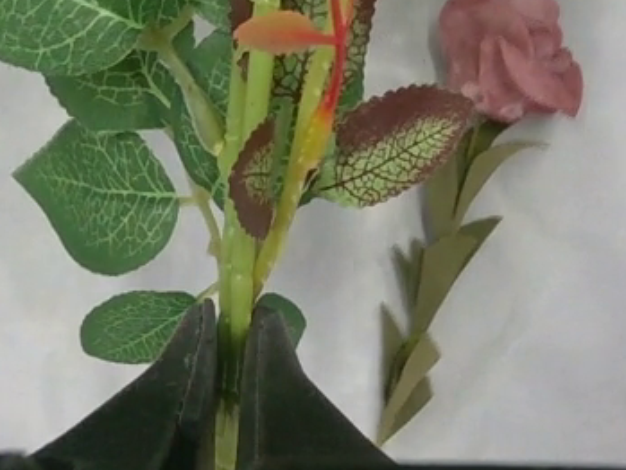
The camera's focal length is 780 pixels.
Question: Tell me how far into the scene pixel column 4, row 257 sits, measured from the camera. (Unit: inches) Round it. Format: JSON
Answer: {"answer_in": 11}

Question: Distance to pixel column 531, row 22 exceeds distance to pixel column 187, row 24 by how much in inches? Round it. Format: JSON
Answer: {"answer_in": 5}

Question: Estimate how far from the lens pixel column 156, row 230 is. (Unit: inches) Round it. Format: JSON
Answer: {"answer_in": 6}

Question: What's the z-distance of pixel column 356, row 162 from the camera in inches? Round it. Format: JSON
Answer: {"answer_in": 5}

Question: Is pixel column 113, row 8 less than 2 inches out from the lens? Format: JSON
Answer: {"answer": false}

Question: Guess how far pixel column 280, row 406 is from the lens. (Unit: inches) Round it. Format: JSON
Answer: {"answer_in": 4}

